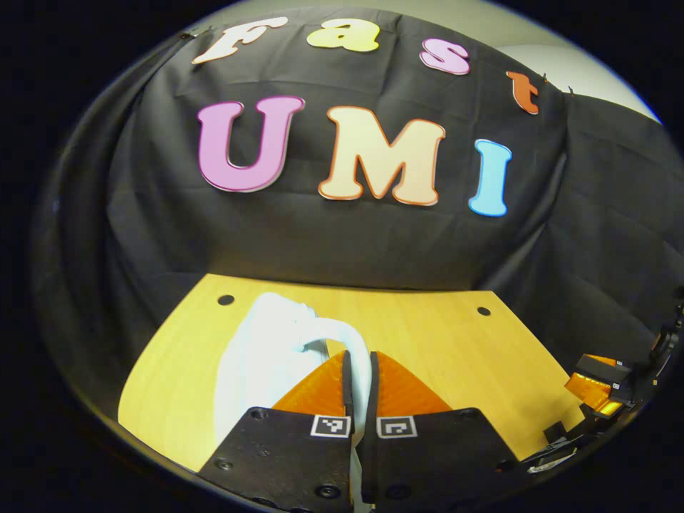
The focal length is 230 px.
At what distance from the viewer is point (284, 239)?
63.8cm

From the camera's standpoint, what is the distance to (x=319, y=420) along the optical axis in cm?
6.2

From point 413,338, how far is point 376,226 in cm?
35.8

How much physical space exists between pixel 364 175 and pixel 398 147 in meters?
0.128

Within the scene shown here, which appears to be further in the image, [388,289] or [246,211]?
[388,289]

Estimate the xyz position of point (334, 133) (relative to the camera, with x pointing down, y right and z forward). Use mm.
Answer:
(-352, -27, 500)

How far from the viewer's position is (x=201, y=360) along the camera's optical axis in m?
0.382

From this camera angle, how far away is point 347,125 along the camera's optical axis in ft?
1.615

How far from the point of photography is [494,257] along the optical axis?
2.298 feet

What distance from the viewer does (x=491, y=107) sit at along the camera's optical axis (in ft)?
1.544

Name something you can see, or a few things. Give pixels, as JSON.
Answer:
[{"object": "pale blue suitcase lid", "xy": [258, 357]}]

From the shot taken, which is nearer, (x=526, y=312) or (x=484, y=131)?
(x=484, y=131)

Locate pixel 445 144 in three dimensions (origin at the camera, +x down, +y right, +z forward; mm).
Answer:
(-370, 287, 532)

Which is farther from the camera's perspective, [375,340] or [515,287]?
[515,287]

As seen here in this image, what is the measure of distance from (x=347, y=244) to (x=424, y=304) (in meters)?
0.322

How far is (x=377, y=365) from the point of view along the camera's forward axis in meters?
0.113

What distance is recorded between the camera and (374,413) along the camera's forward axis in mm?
69

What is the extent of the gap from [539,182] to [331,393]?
0.945 metres
